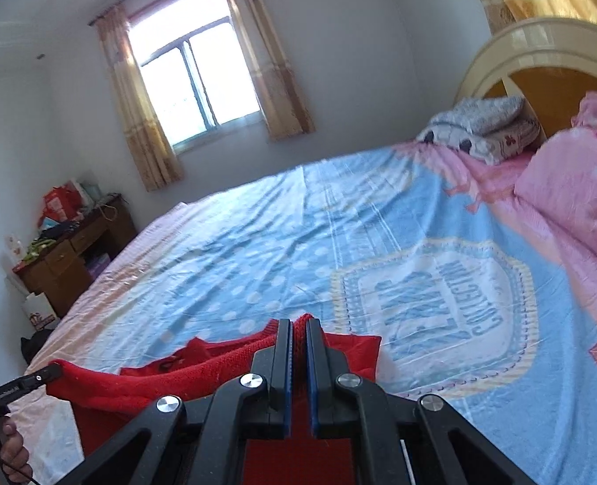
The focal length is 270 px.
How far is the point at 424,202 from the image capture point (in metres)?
0.62

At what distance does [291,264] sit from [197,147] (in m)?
1.89

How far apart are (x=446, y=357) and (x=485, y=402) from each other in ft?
0.27

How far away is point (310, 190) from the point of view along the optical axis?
3.108 feet

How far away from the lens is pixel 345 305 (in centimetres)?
40.3

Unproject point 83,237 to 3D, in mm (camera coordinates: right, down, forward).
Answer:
(-1685, -63, 1641)

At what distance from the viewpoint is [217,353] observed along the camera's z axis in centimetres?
38.3

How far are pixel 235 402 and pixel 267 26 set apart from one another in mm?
2186

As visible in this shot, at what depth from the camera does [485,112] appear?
2.654 ft

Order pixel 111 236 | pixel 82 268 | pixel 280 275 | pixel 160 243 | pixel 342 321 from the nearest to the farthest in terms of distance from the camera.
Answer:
pixel 342 321
pixel 280 275
pixel 160 243
pixel 82 268
pixel 111 236

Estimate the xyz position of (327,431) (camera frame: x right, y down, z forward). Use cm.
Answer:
(0.9, 5.3, 6.3)

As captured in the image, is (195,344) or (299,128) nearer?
(195,344)

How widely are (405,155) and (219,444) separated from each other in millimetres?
1149

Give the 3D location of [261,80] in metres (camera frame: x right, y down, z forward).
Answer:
(-0.260, -1.181, 1.715)

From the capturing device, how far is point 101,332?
52.8 cm

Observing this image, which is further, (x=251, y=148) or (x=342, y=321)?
(x=251, y=148)

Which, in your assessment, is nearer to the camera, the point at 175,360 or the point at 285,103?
the point at 175,360

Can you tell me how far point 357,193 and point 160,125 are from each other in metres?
1.90

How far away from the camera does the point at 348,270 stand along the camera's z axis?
1.566 ft

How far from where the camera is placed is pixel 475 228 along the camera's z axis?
1.501 feet

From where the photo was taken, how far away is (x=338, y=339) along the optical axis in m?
0.34

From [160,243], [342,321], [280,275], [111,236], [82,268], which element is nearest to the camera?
[342,321]

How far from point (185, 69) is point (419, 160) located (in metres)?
2.00
